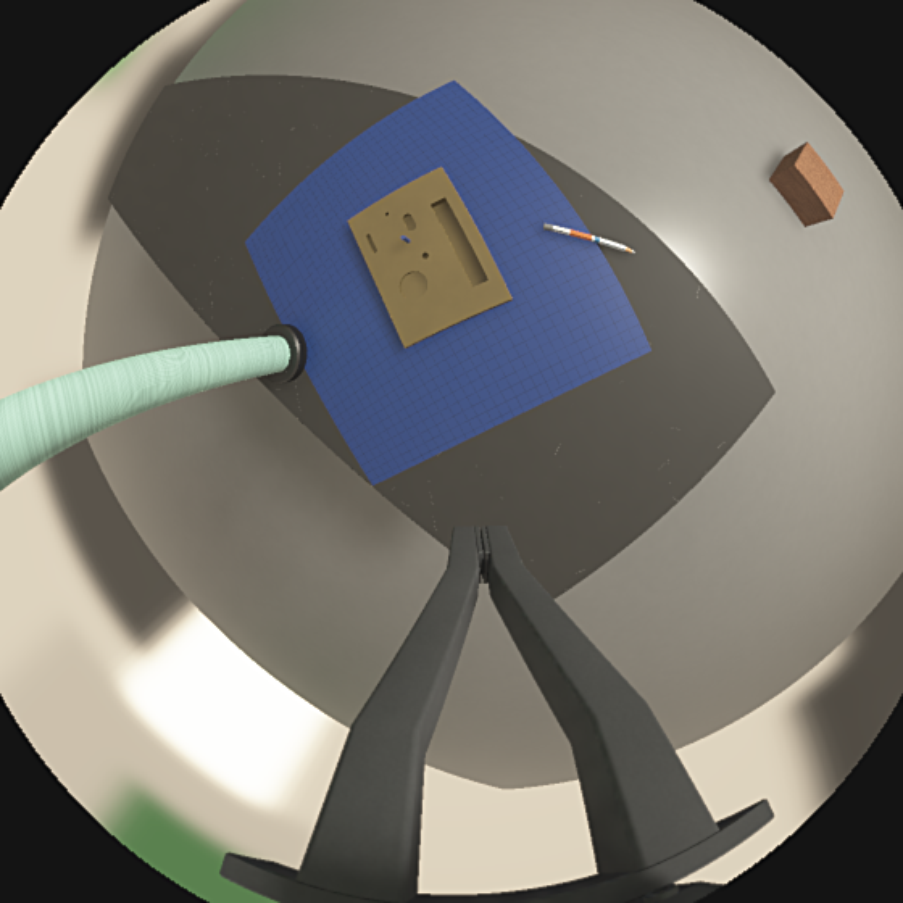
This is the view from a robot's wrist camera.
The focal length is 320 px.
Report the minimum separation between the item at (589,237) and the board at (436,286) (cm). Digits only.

7.0

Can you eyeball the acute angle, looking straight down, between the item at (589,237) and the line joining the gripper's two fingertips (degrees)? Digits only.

12

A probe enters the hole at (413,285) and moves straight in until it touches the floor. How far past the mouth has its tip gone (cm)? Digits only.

0.4

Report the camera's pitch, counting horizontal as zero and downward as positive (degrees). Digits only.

66

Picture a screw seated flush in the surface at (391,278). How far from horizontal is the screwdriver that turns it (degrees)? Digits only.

89

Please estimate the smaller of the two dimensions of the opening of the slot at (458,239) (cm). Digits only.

2.1

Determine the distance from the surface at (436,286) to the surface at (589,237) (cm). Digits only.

18.8

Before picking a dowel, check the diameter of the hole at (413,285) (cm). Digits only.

3.6

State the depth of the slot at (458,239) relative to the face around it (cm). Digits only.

1.0

